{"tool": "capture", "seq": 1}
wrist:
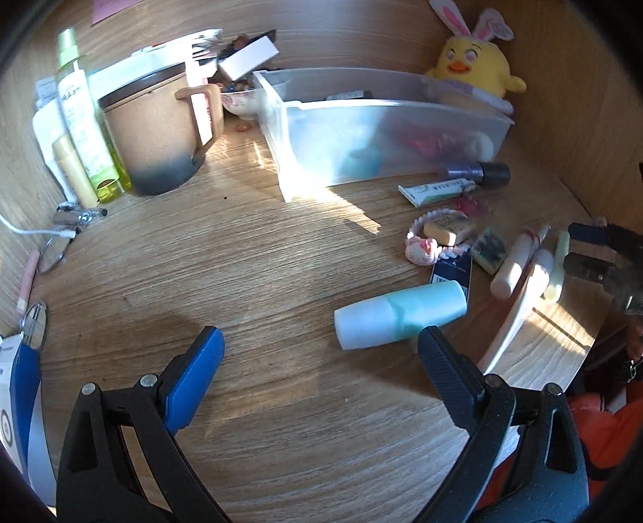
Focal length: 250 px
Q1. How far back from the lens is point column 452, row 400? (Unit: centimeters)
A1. 6.9

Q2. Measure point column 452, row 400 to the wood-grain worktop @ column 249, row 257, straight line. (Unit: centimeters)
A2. 13.6

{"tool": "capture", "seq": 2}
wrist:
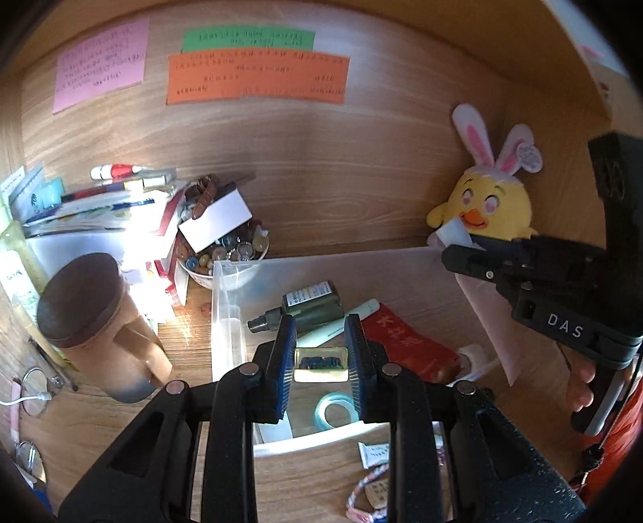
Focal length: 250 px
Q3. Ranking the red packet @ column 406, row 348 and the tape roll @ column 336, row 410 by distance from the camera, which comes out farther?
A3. red packet

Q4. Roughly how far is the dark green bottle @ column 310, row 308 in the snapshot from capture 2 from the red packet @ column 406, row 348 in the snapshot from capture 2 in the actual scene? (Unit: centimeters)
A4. 10.6

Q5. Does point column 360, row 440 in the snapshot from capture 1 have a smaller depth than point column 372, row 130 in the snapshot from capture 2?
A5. yes

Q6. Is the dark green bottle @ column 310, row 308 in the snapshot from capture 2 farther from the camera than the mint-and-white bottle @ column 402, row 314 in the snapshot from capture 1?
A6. yes

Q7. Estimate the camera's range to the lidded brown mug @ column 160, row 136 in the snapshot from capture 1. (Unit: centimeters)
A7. 15.2

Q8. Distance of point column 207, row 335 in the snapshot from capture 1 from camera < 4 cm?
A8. no

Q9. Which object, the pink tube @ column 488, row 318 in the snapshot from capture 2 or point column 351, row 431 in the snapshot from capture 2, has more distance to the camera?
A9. pink tube @ column 488, row 318 in the snapshot from capture 2

